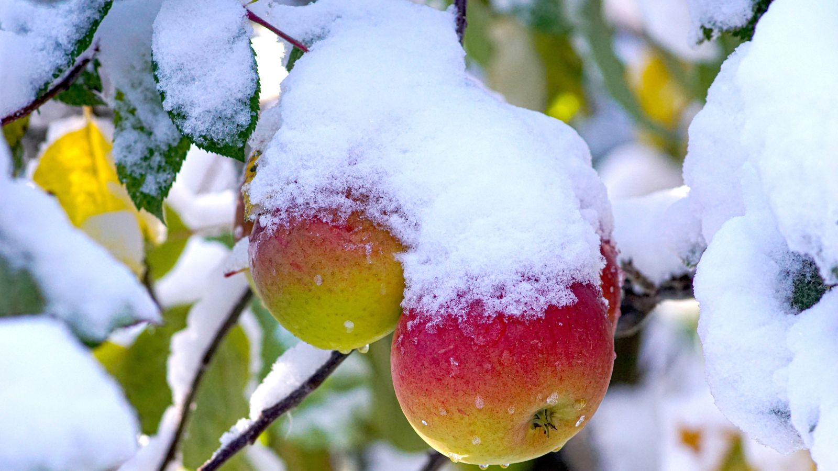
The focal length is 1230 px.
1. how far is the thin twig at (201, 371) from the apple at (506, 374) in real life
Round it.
About 19 centimetres.
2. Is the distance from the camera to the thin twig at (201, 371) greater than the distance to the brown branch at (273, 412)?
Yes.
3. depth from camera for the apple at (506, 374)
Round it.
About 36 centimetres.
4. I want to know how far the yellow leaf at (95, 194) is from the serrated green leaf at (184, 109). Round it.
About 17 centimetres.
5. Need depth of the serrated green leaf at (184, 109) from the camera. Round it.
About 37 centimetres.
